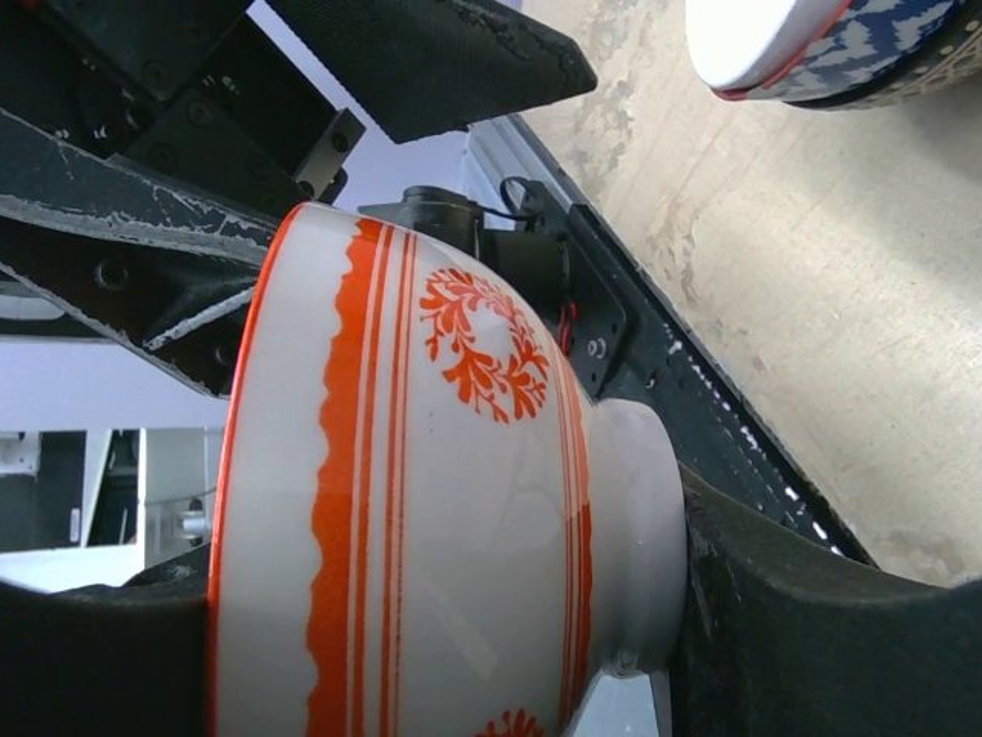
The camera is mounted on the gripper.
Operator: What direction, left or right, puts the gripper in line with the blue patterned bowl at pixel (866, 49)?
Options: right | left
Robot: right
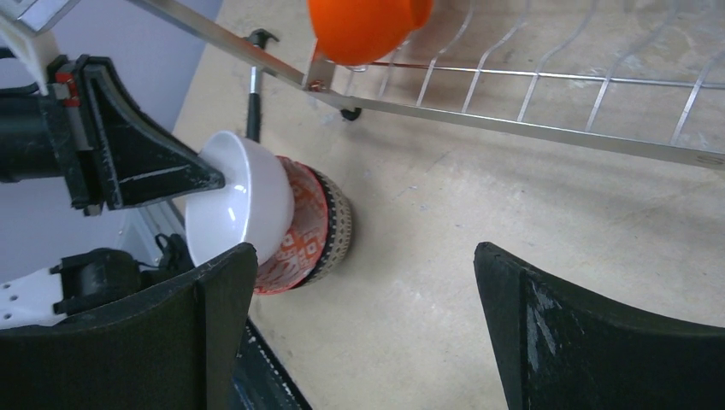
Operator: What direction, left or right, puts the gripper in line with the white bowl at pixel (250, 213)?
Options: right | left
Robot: left
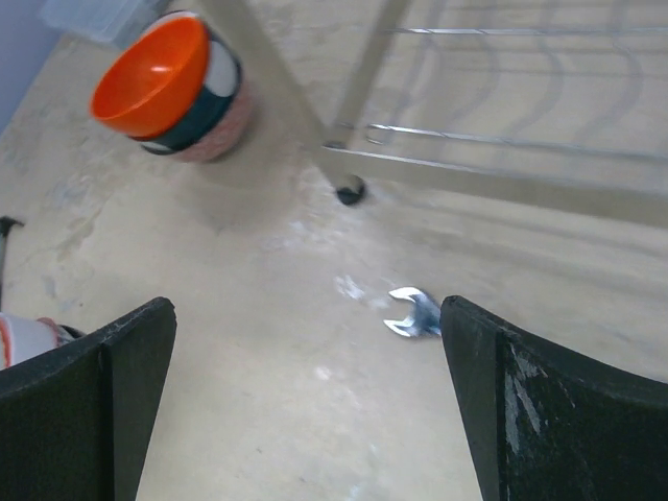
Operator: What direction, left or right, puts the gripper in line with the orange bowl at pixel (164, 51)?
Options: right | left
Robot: left
